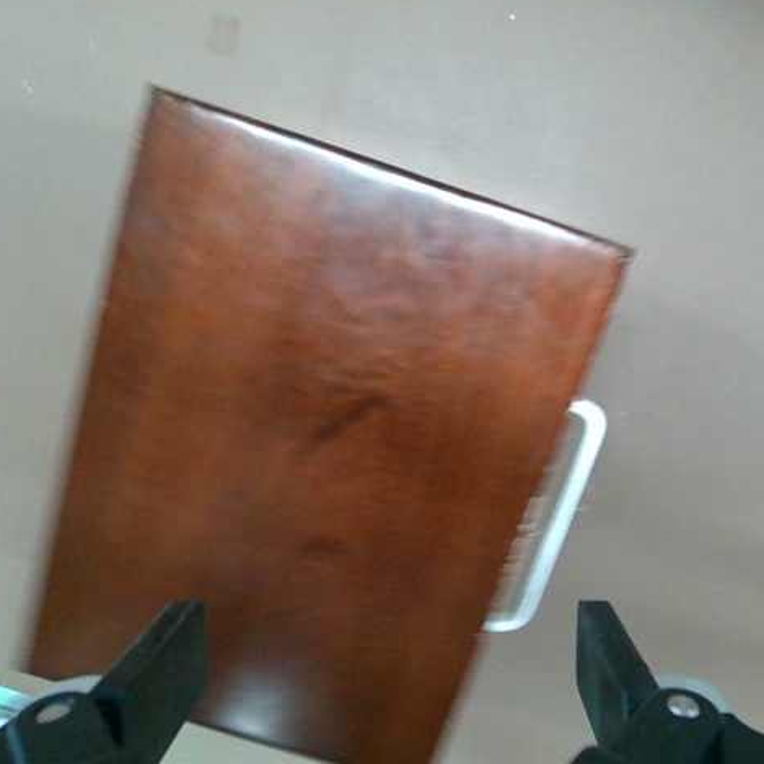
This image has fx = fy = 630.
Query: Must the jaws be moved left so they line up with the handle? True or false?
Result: false
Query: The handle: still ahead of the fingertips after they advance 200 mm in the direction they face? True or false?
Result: true
